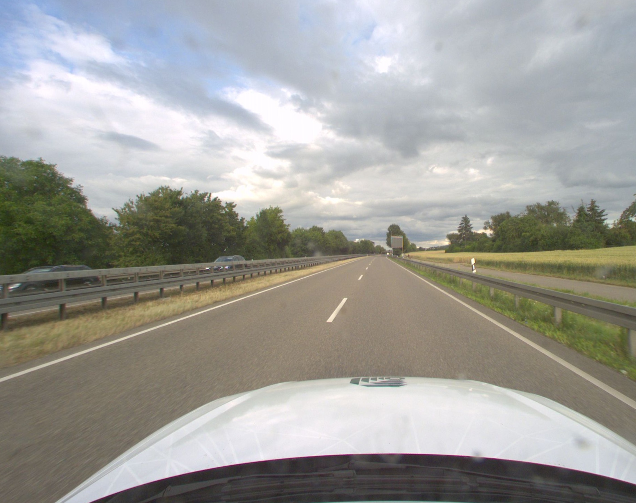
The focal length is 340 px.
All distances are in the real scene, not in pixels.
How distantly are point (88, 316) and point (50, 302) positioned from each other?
45.6 inches

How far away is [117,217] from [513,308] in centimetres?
3547

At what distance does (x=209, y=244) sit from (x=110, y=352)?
1546 inches

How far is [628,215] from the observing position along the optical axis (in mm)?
54380

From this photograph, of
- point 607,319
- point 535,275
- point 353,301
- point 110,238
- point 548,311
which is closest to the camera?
point 607,319

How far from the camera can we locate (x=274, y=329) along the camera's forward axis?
7.00 metres

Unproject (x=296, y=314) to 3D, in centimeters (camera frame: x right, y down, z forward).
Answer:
(-46, 157, 869)

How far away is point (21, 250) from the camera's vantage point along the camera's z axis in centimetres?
2861

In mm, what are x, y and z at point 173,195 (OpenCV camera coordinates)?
(-14429, -5761, 37671)

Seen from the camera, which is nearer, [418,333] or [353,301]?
[418,333]

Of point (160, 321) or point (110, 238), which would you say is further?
point (110, 238)

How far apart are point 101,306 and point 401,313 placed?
961cm

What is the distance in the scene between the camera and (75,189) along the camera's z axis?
34643 millimetres

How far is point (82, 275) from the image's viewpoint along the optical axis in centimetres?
1059

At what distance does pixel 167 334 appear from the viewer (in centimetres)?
704

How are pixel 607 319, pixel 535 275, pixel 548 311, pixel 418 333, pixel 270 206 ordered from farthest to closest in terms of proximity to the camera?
1. pixel 270 206
2. pixel 535 275
3. pixel 548 311
4. pixel 418 333
5. pixel 607 319

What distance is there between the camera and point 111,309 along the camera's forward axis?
11.8m

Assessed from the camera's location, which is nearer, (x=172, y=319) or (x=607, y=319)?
(x=607, y=319)

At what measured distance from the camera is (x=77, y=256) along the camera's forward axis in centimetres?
3324

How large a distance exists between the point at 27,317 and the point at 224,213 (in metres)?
35.1

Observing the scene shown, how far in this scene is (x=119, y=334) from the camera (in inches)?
289

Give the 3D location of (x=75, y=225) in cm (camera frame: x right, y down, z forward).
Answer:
(-1849, -205, 2983)

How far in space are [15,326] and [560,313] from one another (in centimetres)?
1240
